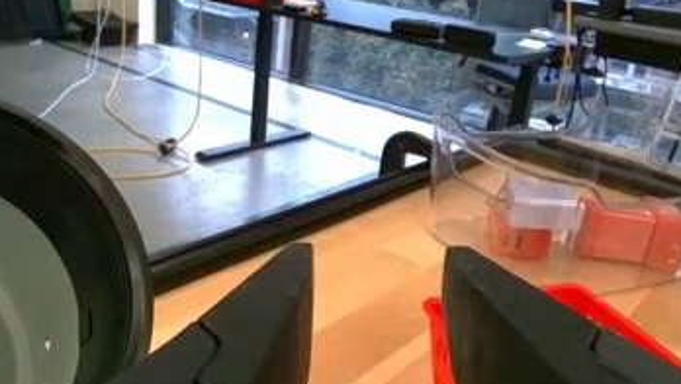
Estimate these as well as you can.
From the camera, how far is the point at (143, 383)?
Estimated at 6.2 cm.

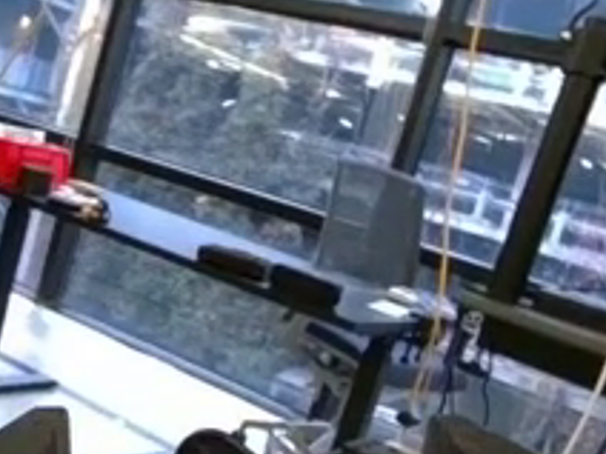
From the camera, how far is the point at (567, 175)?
Estimated at 136.8 cm.

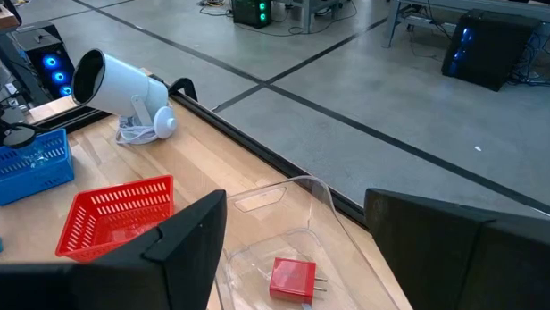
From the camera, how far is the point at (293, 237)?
Estimated at 45.0 cm.

